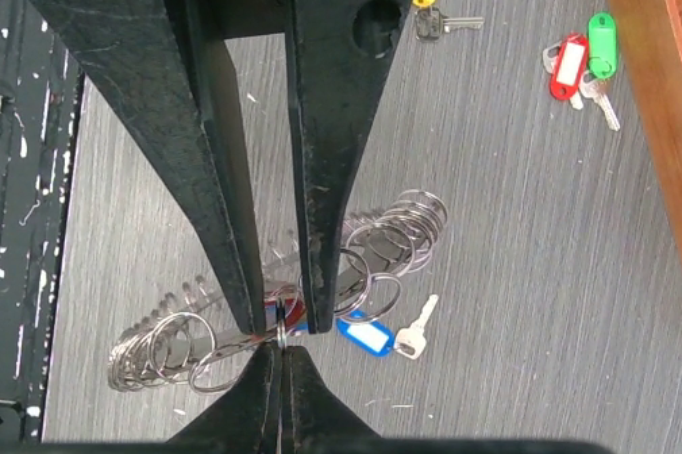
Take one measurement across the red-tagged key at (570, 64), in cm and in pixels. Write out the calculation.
Physical size ~ 4.8 cm
Endpoints: (560, 98), (580, 34)
Size in pixels = sqrt((580 - 560)**2 + (98 - 34)**2) = 67 px
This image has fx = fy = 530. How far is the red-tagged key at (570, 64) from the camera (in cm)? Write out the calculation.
Depth = focal length * physical size / size in pixels = 530 * 4.8 / 67 = 38.0 cm
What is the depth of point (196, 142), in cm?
9.7
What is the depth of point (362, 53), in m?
0.085
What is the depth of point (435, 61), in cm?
39.1
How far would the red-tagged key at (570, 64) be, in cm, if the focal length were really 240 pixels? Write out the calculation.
Depth = focal length * physical size / size in pixels = 240 * 4.8 / 67 = 17.2 cm
